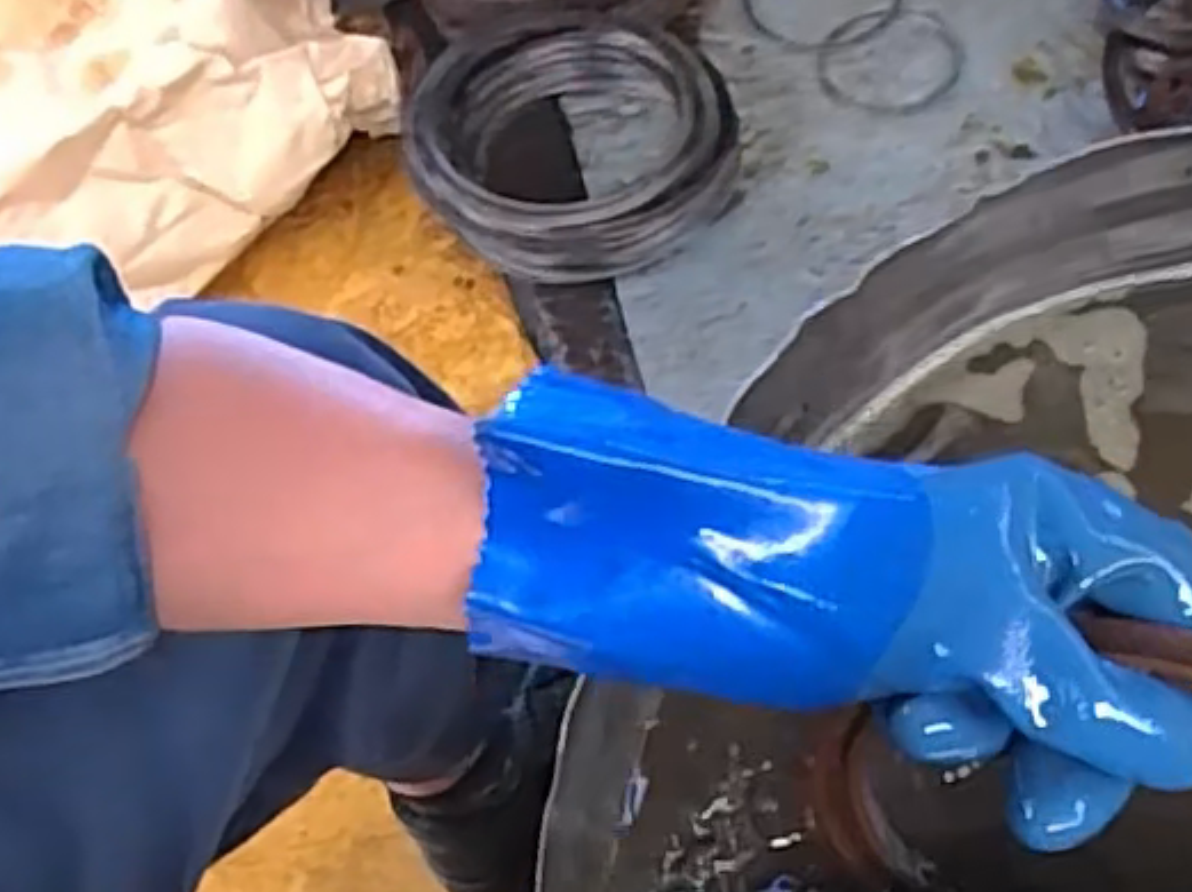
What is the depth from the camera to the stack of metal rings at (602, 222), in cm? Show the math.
Edges: (403, 149), (739, 149)
Real size across the view ≈ 24.8 cm
Size in the image = 739 - 403 = 336 px
Focal length ≈ 1280 px
Depth = focal length × real size / size in the image = 1280 × 24.8 / 336 = 94.5 cm
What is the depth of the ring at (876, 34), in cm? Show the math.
Edges: (813, 58), (966, 58)
Real size across the view ≈ 12.3 cm
Size in the image = 966 - 813 = 153 px
Depth = focal length × real size / size in the image = 1280 × 12.3 / 153 = 102.9 cm
